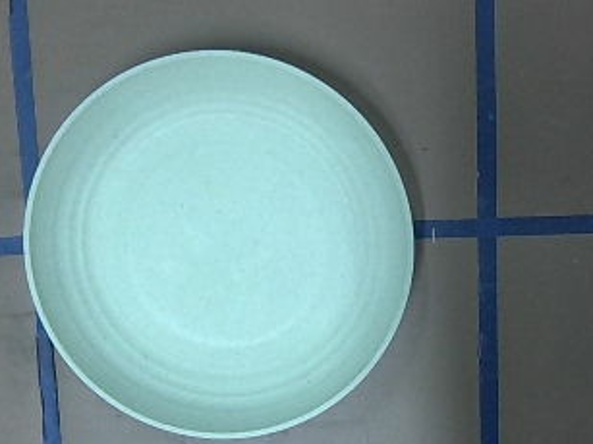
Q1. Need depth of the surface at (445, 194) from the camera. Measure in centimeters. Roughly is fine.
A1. Approx. 47 centimeters.

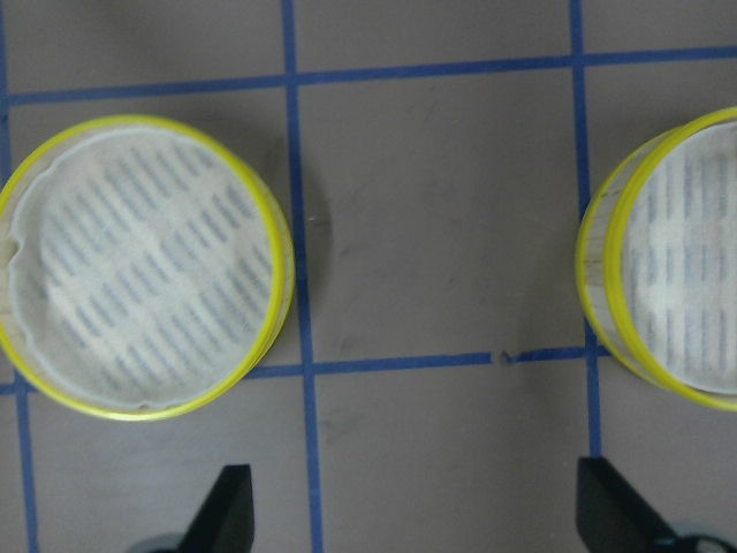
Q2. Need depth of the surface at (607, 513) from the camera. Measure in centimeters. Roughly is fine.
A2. Approx. 13 centimeters.

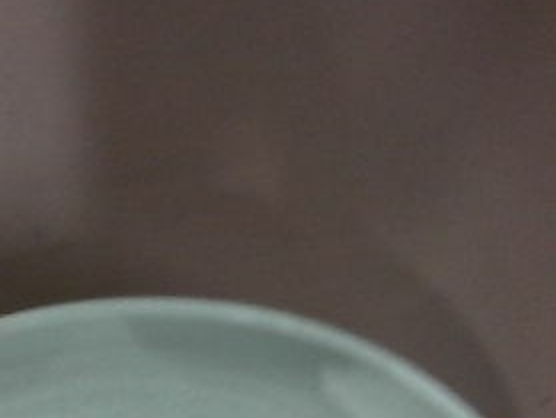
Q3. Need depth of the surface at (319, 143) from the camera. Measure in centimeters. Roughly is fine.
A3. Approx. 18 centimeters.

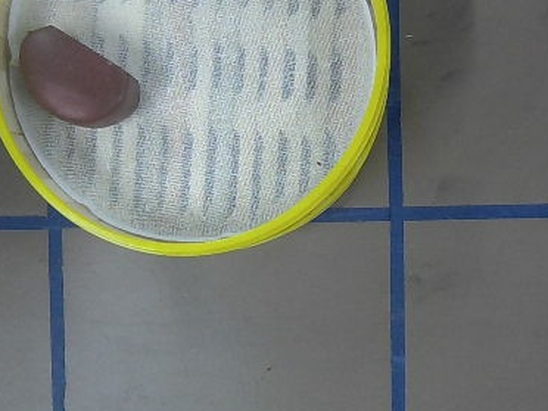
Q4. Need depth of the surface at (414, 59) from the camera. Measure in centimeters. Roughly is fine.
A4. Approx. 47 centimeters.

